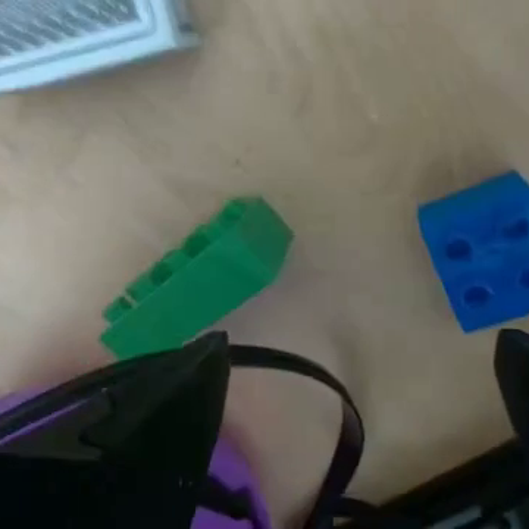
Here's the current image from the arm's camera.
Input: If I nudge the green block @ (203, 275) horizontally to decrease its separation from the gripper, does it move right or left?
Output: Right.
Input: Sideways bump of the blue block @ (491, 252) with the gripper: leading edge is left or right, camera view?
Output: Right.
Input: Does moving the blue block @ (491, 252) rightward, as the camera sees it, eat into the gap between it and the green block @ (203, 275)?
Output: No.
